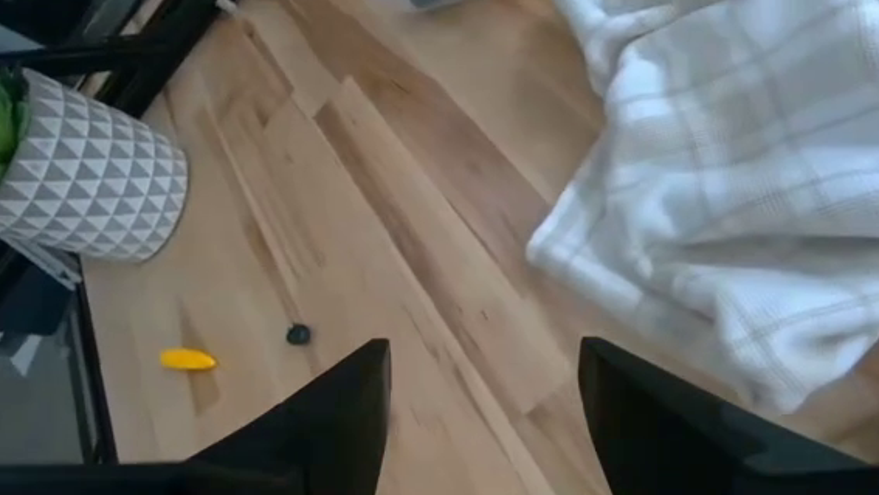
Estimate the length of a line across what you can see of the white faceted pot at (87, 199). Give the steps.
Physical size ~ 12.4 cm
Opposite edges: (54, 247), (117, 110)
Apparent size = sqrt((117 - 54)**2 + (247 - 110)**2) = 151 px
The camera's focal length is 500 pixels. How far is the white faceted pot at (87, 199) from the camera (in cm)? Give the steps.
Distance from the camera = focal length * physical size / apparent size = 500 * 12.4 / 151 = 41.1 cm
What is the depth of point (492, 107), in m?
0.307
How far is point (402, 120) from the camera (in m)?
0.343
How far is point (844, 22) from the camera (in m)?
0.182
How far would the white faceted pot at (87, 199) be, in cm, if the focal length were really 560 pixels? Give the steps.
Distance from the camera = focal length * physical size / apparent size = 560 * 12.4 / 151 = 46.0 cm
